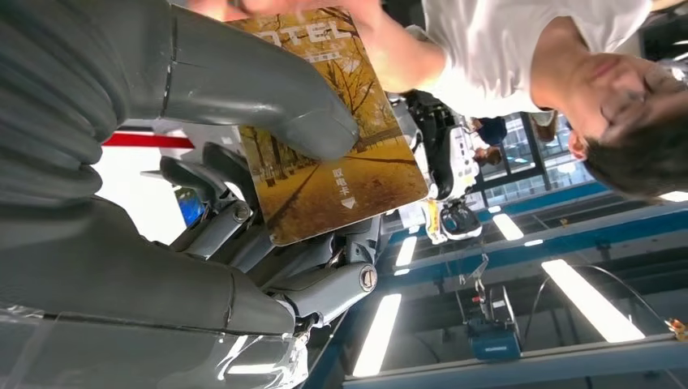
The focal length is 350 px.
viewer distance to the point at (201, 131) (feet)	4.4
